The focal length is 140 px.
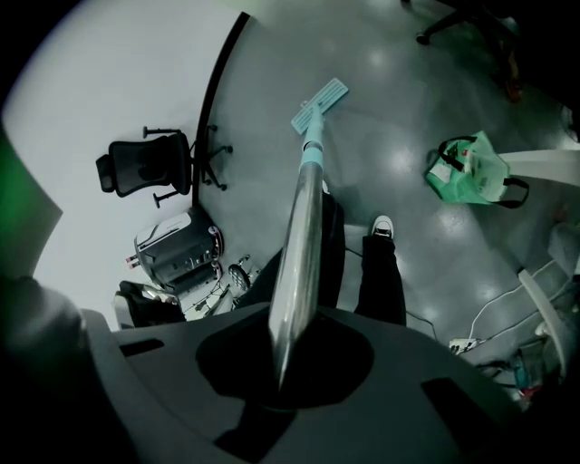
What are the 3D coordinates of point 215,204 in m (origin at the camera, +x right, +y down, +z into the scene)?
(-0.936, -0.341, 1.580)

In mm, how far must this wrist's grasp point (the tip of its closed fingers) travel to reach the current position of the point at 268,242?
1109

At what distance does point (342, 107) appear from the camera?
523 mm

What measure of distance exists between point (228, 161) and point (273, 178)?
0.58m

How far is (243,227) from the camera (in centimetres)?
136.5

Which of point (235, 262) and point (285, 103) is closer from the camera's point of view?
point (285, 103)

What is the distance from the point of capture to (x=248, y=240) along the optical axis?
138.8cm

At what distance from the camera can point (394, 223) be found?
0.58 meters

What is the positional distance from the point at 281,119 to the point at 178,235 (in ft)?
5.63

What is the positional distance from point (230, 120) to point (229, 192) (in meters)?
0.68

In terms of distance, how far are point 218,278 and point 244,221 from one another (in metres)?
1.76

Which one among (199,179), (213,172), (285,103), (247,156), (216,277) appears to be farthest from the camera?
(216,277)

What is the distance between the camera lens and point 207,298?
2.20 metres

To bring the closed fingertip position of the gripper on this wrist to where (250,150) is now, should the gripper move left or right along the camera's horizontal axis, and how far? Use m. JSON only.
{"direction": "left", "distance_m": 0.300}

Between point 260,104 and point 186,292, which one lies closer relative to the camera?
point 260,104

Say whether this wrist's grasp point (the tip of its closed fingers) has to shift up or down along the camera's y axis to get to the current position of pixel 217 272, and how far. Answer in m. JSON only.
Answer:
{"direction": "down", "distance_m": 0.699}

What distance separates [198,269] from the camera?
2.08 meters

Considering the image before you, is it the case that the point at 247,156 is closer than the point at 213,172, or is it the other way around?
the point at 247,156

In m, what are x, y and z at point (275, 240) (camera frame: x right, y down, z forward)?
(-0.125, 0.076, 1.142)

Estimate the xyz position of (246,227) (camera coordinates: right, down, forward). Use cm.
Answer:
(-44.0, -3.6, 133.8)

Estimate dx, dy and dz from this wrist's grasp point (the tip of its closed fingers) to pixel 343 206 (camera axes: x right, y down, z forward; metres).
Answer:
(0.302, -0.192, 0.608)

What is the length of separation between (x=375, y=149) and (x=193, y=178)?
6.618ft

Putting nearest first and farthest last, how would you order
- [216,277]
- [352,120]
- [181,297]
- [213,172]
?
1. [352,120]
2. [213,172]
3. [181,297]
4. [216,277]

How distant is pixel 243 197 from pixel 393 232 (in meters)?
1.17

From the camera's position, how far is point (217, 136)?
1.14 metres

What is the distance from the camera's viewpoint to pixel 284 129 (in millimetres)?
745

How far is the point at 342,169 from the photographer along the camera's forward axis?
2.135ft
